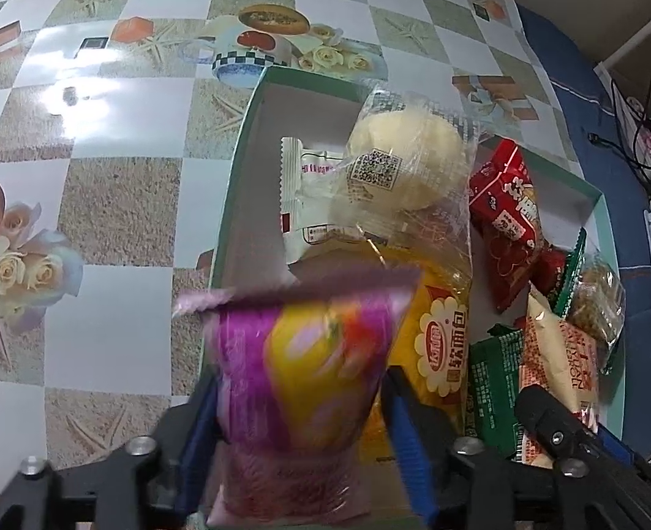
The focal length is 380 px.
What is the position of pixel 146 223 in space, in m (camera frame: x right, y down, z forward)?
(-0.088, -0.021, 0.170)

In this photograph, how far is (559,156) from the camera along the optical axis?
0.292 metres

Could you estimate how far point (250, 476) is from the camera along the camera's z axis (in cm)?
10.0

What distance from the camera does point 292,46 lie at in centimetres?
22.9

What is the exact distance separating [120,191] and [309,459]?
0.154 m

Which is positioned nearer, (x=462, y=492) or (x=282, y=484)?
(x=462, y=492)

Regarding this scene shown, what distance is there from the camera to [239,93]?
206mm

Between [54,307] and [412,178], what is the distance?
17.2 cm

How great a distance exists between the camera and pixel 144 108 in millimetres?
185

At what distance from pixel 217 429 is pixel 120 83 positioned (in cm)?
20.4

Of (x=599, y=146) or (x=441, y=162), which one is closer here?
(x=441, y=162)

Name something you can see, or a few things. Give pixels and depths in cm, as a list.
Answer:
- patterned oilcloth [57,133]: 16.5 cm
- purple snack packet [308,366]: 9.1 cm
- shallow green-rimmed box [240,151]: 16.7 cm
- red packet [508,213]: 19.1 cm

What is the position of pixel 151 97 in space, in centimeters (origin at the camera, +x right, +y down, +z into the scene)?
(-10.0, -10.0, 18.8)

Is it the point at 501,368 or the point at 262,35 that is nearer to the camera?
the point at 501,368

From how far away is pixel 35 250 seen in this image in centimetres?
14.8

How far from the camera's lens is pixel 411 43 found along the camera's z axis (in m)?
0.267

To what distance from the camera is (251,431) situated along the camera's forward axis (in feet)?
0.311

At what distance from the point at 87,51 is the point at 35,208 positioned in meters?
0.118
